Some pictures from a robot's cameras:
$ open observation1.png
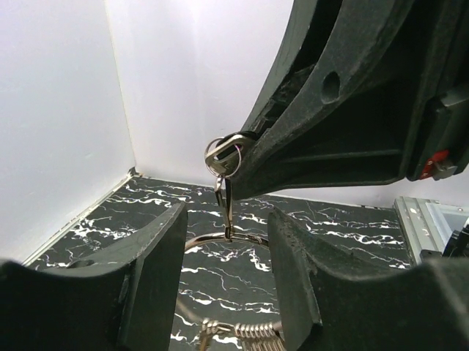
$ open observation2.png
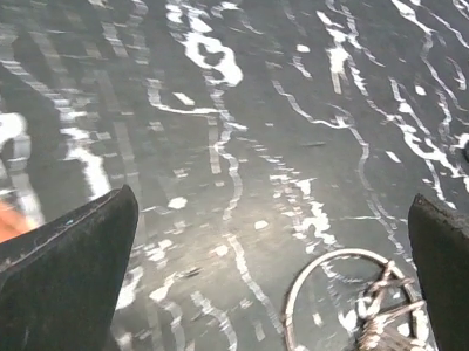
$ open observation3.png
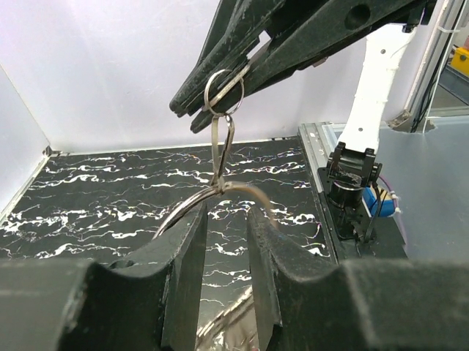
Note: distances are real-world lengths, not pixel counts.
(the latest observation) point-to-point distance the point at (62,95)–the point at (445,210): 92.9 cm
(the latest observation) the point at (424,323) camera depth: 2.9 cm
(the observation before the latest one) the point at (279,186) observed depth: 27.6 cm
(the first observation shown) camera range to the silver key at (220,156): 12.9 cm
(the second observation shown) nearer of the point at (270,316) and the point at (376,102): the point at (270,316)
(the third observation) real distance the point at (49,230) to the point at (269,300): 68.4 cm
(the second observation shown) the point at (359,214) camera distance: 28.0 cm
